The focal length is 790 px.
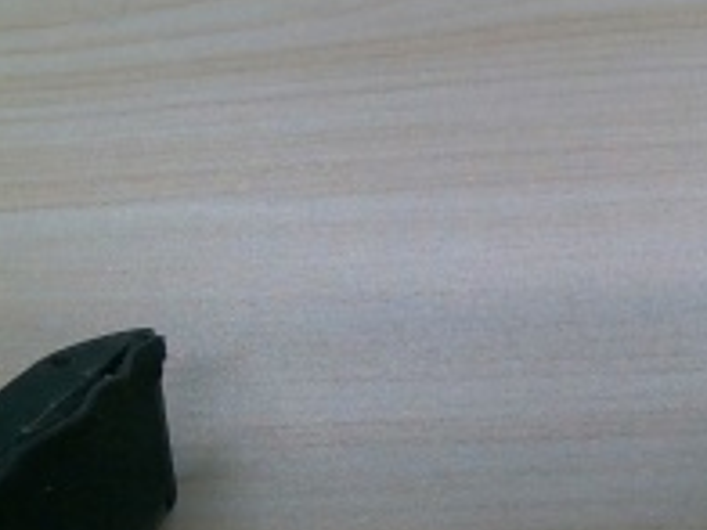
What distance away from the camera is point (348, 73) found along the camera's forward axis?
135mm

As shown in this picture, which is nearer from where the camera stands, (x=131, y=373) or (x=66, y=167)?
(x=131, y=373)

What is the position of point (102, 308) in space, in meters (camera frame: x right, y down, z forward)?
(-0.035, 0.006, 0.117)

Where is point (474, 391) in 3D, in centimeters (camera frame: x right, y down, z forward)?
(1.6, 1.7, 10.3)

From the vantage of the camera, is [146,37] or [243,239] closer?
[243,239]

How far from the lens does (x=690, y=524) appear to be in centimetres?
9.0

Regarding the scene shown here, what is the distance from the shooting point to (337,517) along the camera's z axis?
0.10 m

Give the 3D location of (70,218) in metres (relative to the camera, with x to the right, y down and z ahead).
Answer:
(-0.042, -0.007, 0.126)

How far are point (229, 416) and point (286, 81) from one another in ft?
0.19

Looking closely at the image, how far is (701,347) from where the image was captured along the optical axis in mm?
101

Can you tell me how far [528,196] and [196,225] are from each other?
5.0 centimetres

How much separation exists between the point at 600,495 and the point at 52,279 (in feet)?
0.27

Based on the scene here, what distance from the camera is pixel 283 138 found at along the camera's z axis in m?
0.13

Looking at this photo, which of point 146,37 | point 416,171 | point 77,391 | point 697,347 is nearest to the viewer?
point 77,391

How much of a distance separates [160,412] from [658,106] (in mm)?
89

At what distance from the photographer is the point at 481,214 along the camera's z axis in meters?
0.12

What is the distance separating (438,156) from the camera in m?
0.12

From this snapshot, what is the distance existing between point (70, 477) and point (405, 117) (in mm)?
79

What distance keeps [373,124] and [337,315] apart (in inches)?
1.36

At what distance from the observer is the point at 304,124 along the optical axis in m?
0.13

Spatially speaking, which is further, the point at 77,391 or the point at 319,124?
the point at 319,124

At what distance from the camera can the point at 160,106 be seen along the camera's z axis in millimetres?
135

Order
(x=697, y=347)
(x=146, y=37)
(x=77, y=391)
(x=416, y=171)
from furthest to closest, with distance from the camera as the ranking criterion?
(x=146, y=37) → (x=416, y=171) → (x=697, y=347) → (x=77, y=391)
